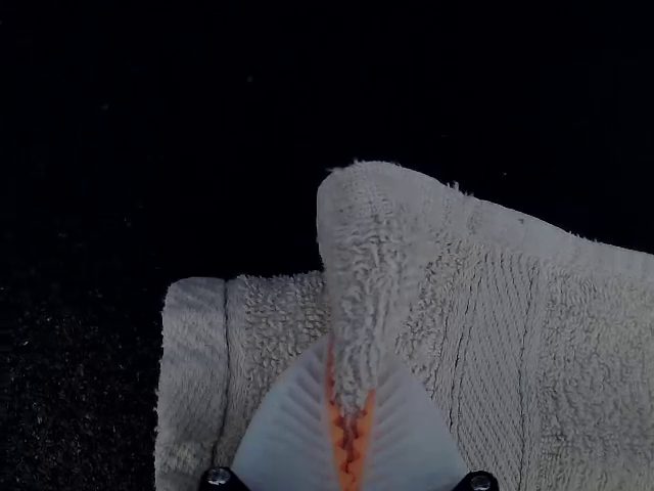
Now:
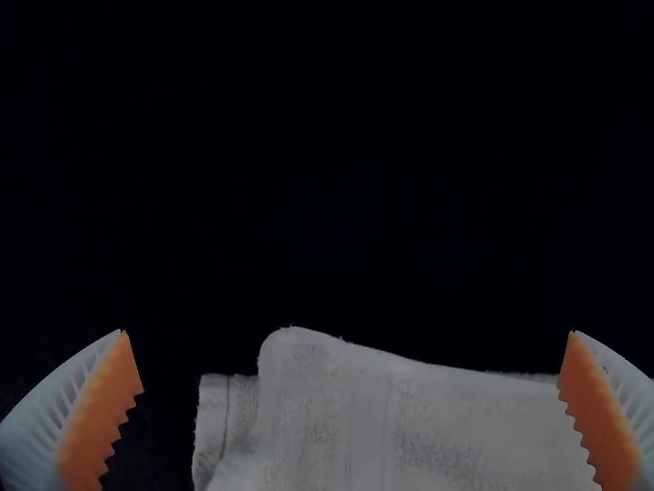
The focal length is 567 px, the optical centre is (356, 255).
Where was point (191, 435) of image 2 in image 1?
[157, 409]
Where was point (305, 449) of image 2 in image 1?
[407, 443]
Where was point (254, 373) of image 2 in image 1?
[276, 280]
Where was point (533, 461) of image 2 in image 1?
out of view
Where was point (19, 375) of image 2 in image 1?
out of view
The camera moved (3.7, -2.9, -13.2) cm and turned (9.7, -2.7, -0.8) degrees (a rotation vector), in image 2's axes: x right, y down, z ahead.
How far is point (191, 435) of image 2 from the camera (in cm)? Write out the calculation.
Same point in image 1: (157, 409)
Lens distortion: too large to triangulate
Depth by eye ≈ 25.9 cm
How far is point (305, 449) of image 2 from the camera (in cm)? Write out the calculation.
Same point in image 1: (407, 443)
Lens distortion: too large to triangulate
Depth by eye ≈ 23.1 cm
